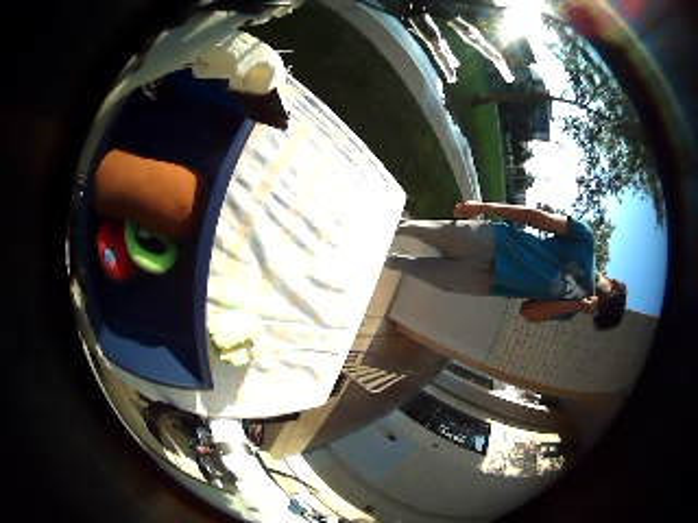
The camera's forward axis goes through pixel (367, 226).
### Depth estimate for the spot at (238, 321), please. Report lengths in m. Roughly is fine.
Close to 0.19 m.

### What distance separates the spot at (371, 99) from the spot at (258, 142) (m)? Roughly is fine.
Best guess: 1.50 m.

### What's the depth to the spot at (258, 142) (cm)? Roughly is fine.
Close to 20 cm.

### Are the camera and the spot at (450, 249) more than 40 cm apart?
yes

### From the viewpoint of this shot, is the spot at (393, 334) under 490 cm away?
yes

